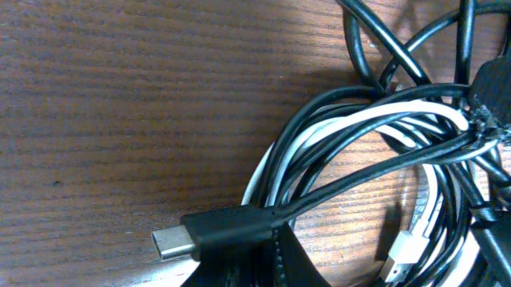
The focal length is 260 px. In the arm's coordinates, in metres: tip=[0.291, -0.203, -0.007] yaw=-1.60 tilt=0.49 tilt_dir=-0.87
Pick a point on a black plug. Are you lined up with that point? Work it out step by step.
Black plug: pixel (203, 231)
Spot straight below the gripper: (249, 228)
Offset right in the picture ≈ -0.022 m
Offset up in the picture ≈ 0.015 m
Picture right, in the arm's axes = (cos(yaw), sin(yaw)) = (cos(-1.60), sin(-1.60)) = (-0.029, -1.000)
Picture up, in the arm's axes = (-sin(yaw), cos(yaw)) = (1.000, -0.029)
Move = offset right · picture right + offset up · picture up = -0.022 · (-0.029, -1.000) + 0.015 · (1.000, -0.029) = (0.016, 0.022) m
New position = tip + move = (0.291, -0.203) + (0.016, 0.022) = (0.307, -0.181) m
Length of the move = √(0.016² + 0.022²) = 0.027 m
Lined up (within 0.02 m)? 0.027 ≥ 0.02, so no
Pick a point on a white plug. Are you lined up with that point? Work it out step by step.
White plug: pixel (403, 254)
Spot straight below the gripper: (249, 228)
Offset right in the picture ≈ 0.070 m
Offset up in the picture ≈ -0.018 m
Picture right, in the arm's axes = (cos(yaw), sin(yaw)) = (cos(-1.60), sin(-1.60)) = (-0.029, -1.000)
Picture up, in the arm's axes = (-sin(yaw), cos(yaw)) = (1.000, -0.029)
Move = offset right · picture right + offset up · picture up = 0.070 · (-0.029, -1.000) + (-0.018) · (1.000, -0.029) = (-0.020, -0.069) m
New position = tip + move = (0.291, -0.203) + (-0.020, -0.069) = (0.271, -0.272) m
Length of the move = √((-0.020)² + (-0.069)²) = 0.072 m
Lined up (within 0.02 m)? 0.072 ≥ 0.02, so no
